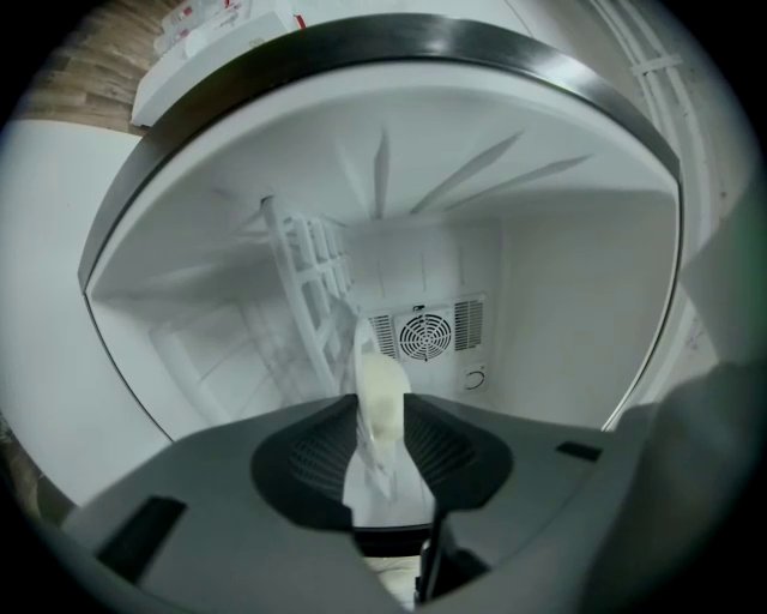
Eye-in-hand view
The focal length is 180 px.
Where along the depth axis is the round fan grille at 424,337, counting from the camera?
26.2 cm
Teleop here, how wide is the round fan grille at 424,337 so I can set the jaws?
8.1 cm
